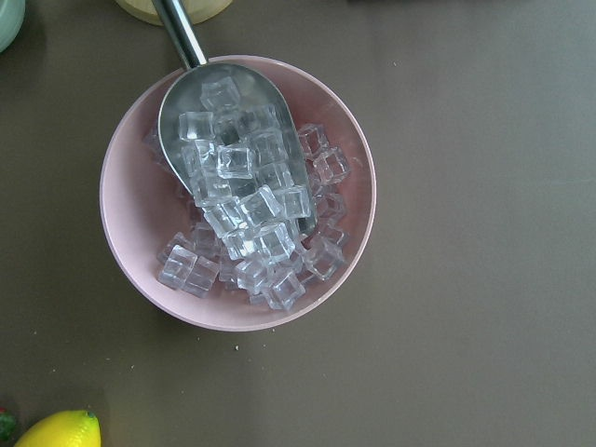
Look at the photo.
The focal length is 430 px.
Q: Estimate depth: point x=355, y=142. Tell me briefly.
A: From the viewpoint of this photo, point x=355, y=142 is 322 mm away.
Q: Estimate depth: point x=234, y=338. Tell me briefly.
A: From the viewpoint of this photo, point x=234, y=338 is 400 mm away.
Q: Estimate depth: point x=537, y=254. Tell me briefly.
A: From the viewpoint of this photo, point x=537, y=254 is 399 mm away.
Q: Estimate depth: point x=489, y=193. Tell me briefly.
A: From the viewpoint of this photo, point x=489, y=193 is 403 mm away.
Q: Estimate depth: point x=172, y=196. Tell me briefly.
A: From the viewpoint of this photo, point x=172, y=196 is 383 mm away.
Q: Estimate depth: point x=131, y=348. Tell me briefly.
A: From the viewpoint of this photo, point x=131, y=348 is 400 mm away.
